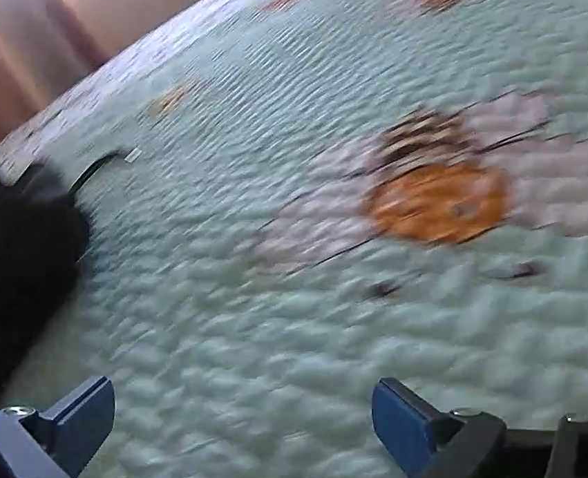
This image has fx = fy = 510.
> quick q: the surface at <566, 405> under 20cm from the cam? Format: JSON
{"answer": true}
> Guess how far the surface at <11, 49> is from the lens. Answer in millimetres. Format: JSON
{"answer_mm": 2120}
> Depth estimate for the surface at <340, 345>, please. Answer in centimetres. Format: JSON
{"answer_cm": 20.1}
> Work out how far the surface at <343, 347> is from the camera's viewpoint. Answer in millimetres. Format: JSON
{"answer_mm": 200}
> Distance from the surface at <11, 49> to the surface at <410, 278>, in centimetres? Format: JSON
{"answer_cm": 254.6}
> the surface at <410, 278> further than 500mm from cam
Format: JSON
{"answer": false}
